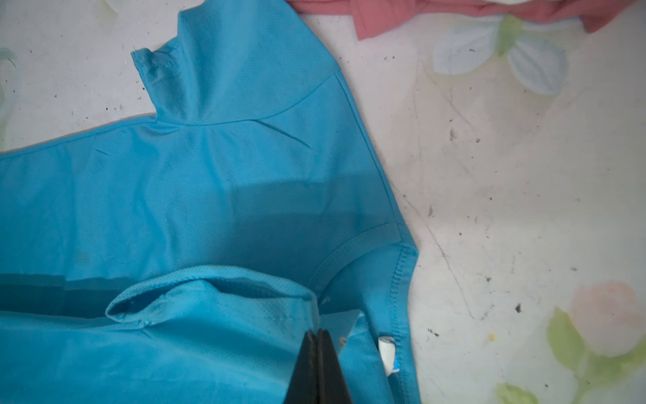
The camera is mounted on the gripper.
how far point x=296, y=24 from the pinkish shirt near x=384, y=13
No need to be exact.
They're about 7 cm apart.
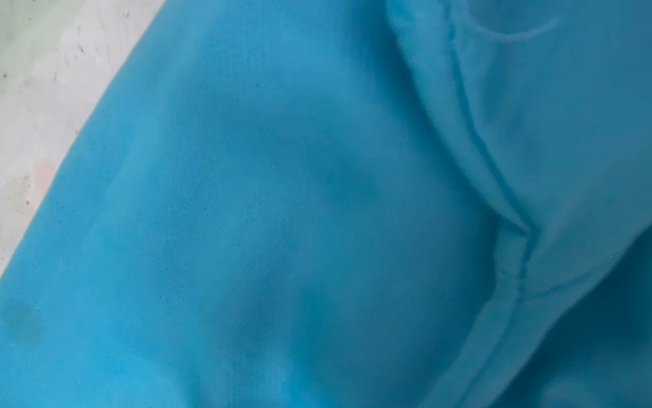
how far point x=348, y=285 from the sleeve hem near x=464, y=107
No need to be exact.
They're about 5 cm apart.
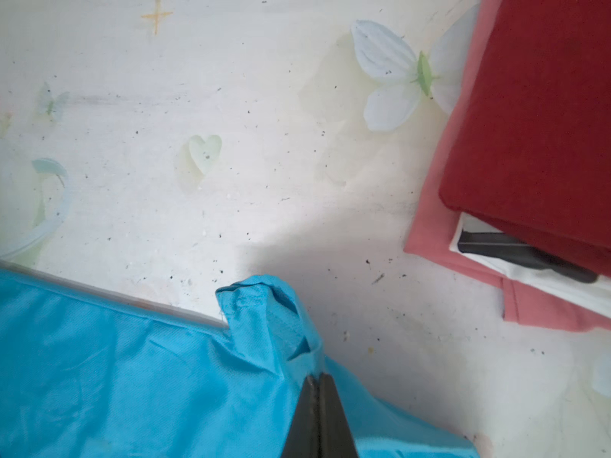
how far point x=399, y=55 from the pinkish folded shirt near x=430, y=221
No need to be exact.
They're about 12 cm apart.
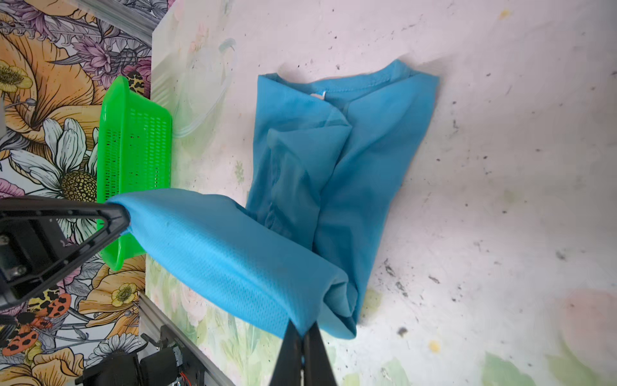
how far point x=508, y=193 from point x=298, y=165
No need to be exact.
They're about 16 cm apart.
